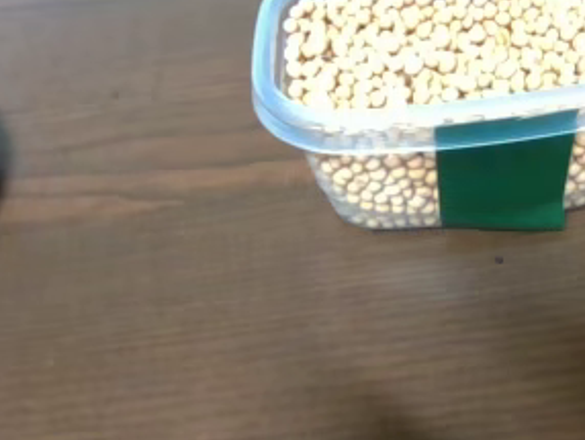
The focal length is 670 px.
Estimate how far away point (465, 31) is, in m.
0.266
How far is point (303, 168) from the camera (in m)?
0.305
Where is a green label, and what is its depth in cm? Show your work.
Pixel: (500, 181)
Edges: (439, 173), (566, 177)
Apparent size = √((566 − 439)² + (177 − 173)²) = 127 px
True size ≈ 4.6 cm
Depth = focal length × true size / apparent size = 670 × 4.6 / 127 = 24.3 cm
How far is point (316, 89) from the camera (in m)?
0.236
